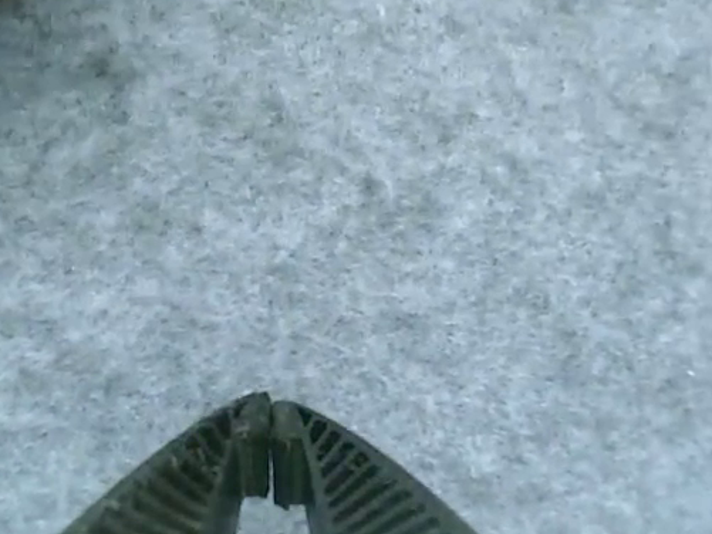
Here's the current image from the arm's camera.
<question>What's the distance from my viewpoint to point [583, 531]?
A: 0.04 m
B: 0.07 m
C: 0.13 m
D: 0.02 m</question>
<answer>C</answer>
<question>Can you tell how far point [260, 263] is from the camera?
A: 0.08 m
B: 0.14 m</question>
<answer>B</answer>
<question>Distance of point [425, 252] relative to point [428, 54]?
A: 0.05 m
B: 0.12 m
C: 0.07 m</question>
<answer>A</answer>
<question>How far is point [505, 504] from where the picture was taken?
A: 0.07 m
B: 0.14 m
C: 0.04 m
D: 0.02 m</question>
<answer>B</answer>
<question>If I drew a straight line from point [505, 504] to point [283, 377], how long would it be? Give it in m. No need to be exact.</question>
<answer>0.05 m</answer>
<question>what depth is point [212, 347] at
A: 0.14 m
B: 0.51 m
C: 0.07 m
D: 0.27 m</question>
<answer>A</answer>
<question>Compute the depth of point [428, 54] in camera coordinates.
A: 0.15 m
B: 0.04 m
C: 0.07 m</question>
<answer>A</answer>
